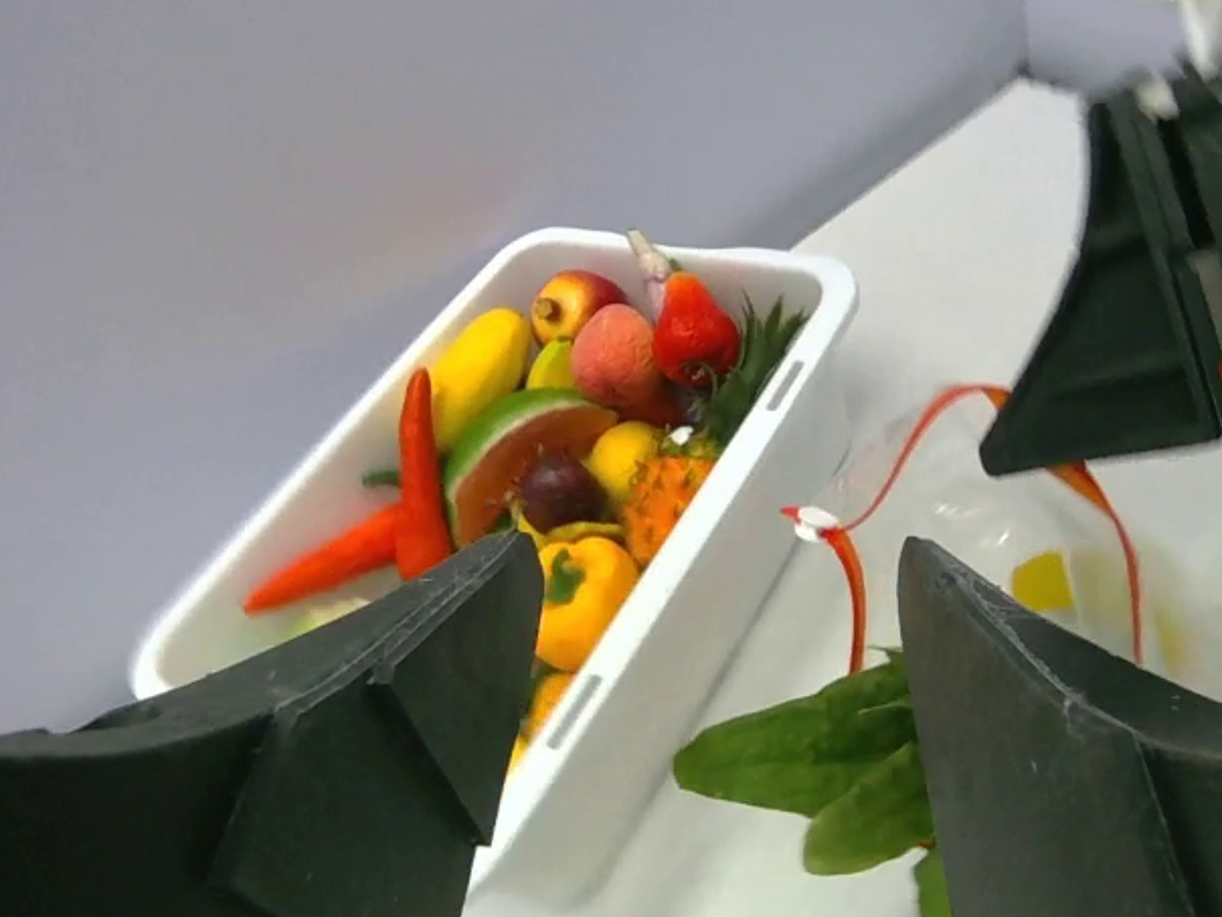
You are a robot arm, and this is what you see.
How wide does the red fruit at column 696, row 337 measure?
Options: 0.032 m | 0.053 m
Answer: 0.053 m
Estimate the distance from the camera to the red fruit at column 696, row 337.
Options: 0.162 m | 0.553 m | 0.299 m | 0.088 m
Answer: 0.553 m
